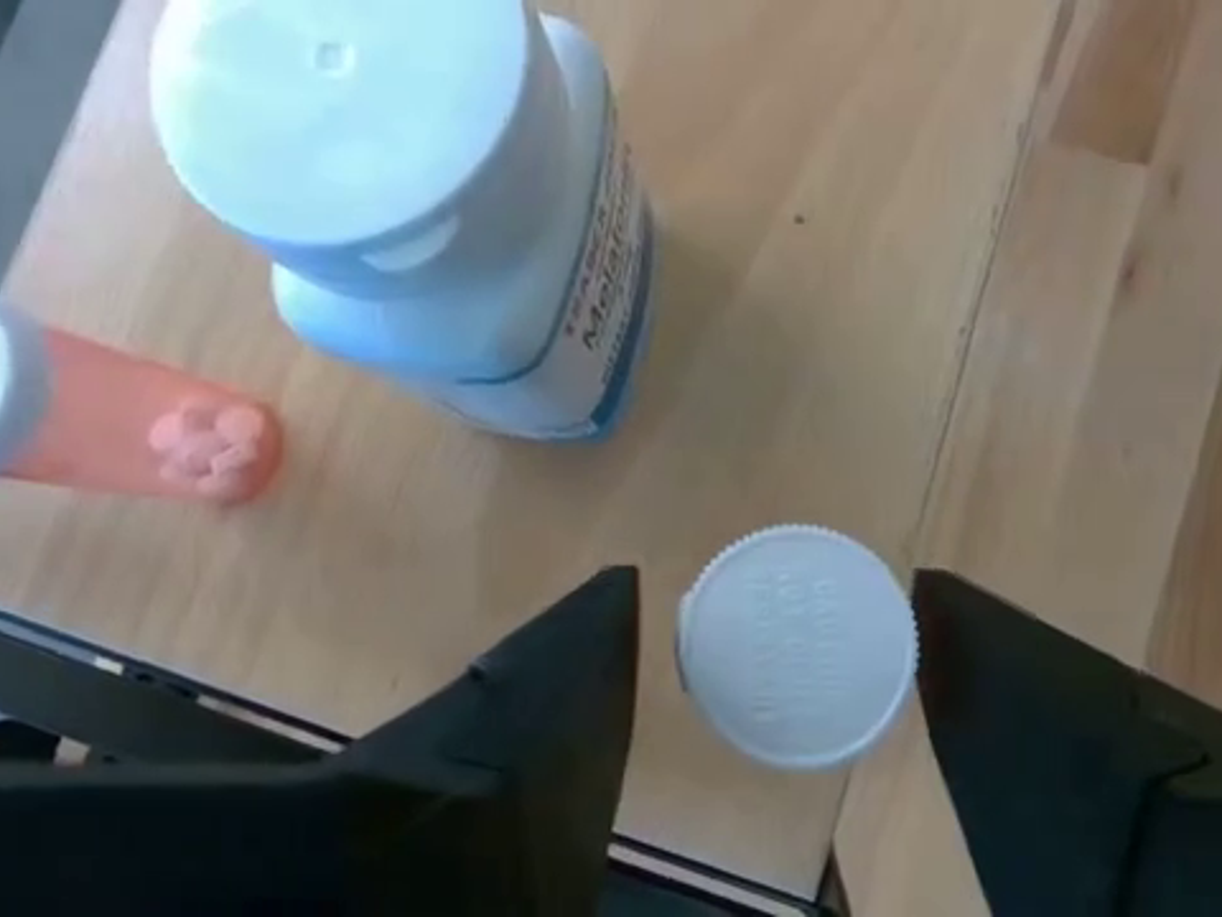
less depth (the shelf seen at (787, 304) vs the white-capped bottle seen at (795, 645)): The white-capped bottle.
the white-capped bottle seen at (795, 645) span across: 0.026 m.
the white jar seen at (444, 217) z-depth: 0.081 m.
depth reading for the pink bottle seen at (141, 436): 0.131 m.
